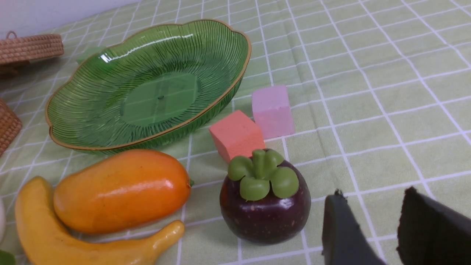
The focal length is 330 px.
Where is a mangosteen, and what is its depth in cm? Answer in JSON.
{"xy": [265, 195], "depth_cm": 21.3}
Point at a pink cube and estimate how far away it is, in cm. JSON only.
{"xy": [270, 100], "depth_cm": 31.4}
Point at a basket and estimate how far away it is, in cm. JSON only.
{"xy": [10, 122], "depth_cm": 45.4}
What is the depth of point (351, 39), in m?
0.418
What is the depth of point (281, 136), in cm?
32.8
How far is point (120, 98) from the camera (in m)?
0.453
